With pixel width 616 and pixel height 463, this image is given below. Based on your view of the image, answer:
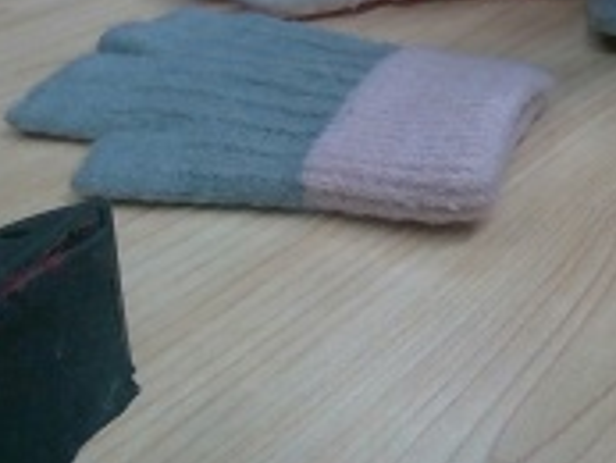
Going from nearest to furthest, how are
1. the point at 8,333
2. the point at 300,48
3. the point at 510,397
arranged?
the point at 8,333
the point at 510,397
the point at 300,48

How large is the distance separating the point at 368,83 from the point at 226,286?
0.09 metres

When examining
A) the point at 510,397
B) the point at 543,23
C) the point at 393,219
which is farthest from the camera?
the point at 543,23

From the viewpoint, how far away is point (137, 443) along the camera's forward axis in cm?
16.1

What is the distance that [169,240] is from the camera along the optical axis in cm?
21.0

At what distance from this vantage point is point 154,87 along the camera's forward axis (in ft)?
0.84

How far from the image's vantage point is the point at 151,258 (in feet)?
0.68

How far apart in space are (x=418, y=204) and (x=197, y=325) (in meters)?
0.06

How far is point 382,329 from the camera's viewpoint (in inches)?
7.03

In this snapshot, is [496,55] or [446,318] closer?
[446,318]

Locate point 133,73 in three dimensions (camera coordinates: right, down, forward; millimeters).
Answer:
(-56, -52, 265)

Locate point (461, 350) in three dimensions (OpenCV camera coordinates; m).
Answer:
(0.035, 0.027, 0.171)

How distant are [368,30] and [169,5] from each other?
0.291 feet

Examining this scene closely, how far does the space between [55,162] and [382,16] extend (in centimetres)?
14.3

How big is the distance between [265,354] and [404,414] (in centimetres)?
3.5

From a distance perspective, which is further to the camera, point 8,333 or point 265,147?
point 265,147

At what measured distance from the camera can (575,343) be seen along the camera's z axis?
169 millimetres

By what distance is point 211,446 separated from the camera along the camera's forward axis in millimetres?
158

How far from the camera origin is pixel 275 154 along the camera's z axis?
0.725 ft

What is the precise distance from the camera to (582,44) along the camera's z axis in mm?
286

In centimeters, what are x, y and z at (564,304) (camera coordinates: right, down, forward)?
(6.2, 1.8, 17.9)

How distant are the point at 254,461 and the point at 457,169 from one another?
0.298 ft
